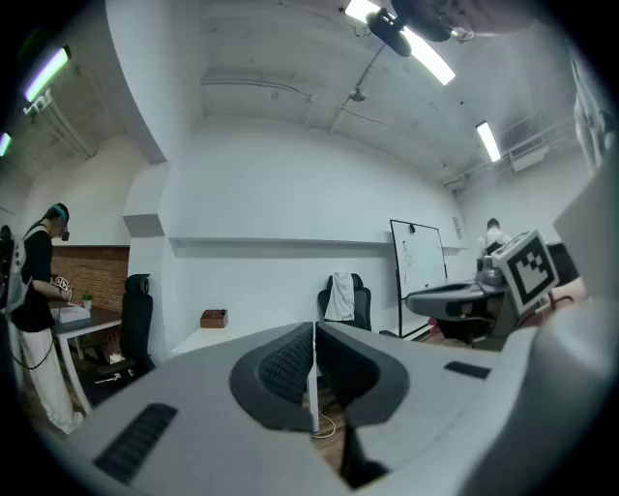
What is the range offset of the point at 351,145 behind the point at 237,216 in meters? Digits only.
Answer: 0.68
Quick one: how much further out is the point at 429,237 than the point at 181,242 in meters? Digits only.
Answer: 0.67
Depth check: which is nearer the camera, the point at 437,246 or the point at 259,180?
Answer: point at 259,180
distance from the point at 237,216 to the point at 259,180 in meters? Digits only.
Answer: 0.42
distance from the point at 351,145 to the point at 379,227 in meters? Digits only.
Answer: 1.28
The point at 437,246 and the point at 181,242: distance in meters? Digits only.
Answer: 3.19
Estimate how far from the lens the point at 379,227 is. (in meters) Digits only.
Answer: 1.63
